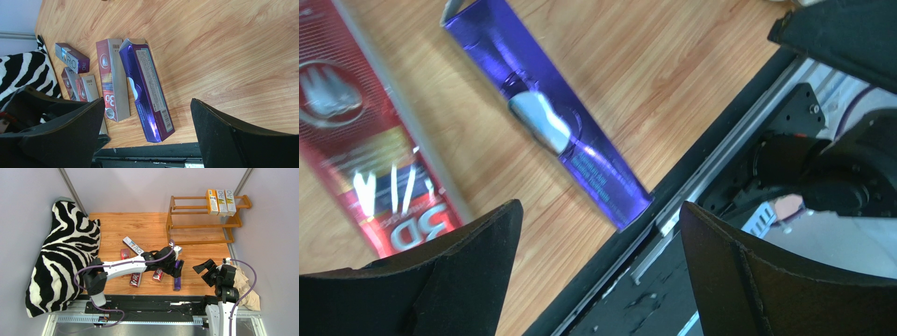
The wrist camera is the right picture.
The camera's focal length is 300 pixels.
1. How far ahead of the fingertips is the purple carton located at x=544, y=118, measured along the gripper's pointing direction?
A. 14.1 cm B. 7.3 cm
B. 7.3 cm
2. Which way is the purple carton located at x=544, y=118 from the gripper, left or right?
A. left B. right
A. left
